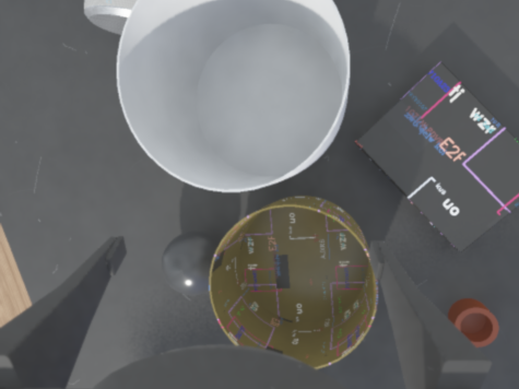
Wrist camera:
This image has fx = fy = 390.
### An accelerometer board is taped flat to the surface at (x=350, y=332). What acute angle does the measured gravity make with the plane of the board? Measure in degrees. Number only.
1

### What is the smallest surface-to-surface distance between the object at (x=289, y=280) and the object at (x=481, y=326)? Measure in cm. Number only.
7.5

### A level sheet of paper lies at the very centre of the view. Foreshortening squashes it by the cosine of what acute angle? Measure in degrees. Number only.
14

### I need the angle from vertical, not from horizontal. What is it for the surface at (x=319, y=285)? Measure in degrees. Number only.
90

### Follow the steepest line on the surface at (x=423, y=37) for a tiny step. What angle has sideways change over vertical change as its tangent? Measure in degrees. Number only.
90

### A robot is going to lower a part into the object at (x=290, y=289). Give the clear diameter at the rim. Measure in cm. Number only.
12.0

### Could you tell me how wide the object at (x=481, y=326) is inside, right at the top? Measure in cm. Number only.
2.5

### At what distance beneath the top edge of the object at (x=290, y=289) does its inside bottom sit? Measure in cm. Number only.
8.1

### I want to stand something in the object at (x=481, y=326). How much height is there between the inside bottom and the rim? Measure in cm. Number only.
1.7

